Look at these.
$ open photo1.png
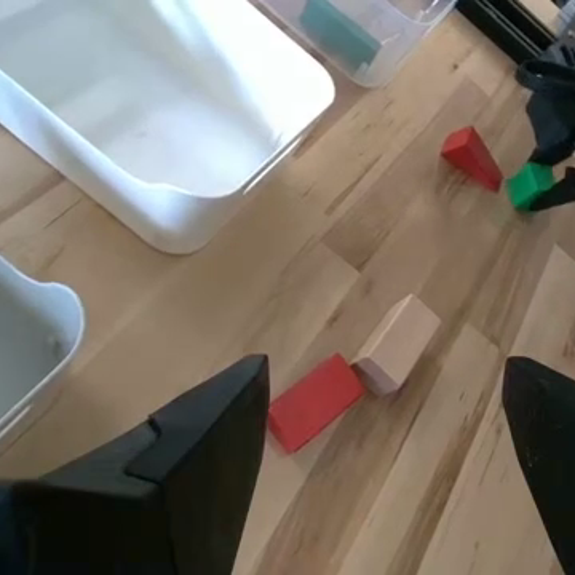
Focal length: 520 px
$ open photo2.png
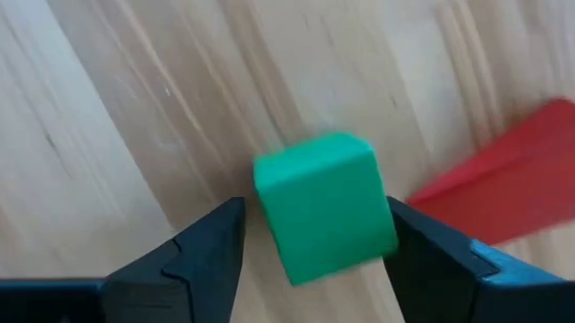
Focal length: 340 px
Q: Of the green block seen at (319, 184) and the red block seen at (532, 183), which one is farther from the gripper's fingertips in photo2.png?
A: the red block
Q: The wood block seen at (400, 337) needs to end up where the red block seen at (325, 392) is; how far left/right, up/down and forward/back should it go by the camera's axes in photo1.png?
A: left: 4.7cm, down: 3.1cm and back: 2.0cm
